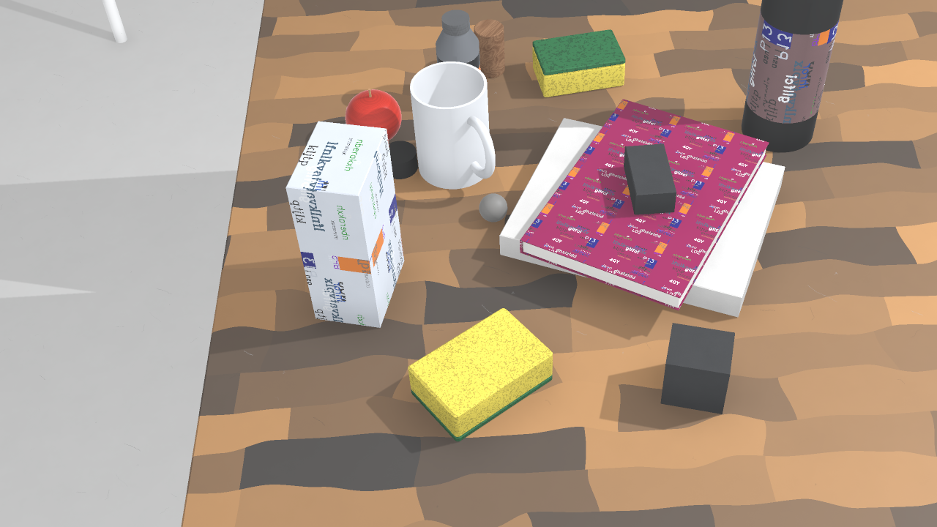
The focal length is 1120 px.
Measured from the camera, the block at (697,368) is 93cm away.
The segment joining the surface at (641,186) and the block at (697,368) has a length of 21cm.
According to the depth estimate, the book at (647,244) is 104cm from the camera.
